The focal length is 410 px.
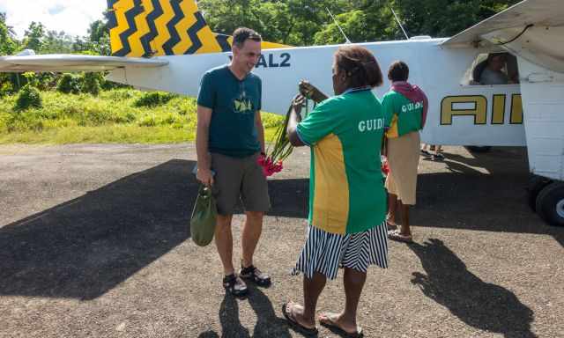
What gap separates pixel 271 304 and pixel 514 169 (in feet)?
20.3

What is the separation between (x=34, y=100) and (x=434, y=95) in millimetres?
16181

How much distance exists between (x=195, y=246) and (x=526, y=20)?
4.30 meters

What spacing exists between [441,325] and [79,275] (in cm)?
295

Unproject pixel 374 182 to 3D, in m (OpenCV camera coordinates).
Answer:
(0.53, 0.08, 2.35)

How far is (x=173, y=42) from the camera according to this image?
7836mm

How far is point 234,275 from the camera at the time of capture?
10.5 feet

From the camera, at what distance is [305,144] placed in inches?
90.7

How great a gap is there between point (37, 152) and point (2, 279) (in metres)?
7.04

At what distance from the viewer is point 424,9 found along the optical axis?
1546cm

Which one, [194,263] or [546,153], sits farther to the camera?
[546,153]

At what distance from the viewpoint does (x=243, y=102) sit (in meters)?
2.99

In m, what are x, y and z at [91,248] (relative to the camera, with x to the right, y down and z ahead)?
(-1.91, 0.80, 4.08)

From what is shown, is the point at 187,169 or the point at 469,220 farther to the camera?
the point at 187,169

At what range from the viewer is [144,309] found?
119 inches

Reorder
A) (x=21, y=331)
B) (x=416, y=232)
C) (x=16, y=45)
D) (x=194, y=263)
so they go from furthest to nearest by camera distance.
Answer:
1. (x=16, y=45)
2. (x=416, y=232)
3. (x=194, y=263)
4. (x=21, y=331)

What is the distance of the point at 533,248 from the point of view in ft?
13.2

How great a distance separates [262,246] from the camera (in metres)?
4.14

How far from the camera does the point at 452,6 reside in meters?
14.6

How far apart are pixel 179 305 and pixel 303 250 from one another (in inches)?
46.9

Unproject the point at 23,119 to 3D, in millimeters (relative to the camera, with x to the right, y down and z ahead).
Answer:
(-9054, -1743, 14281)

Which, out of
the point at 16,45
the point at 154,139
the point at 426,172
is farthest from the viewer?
the point at 16,45

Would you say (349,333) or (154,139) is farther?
(154,139)
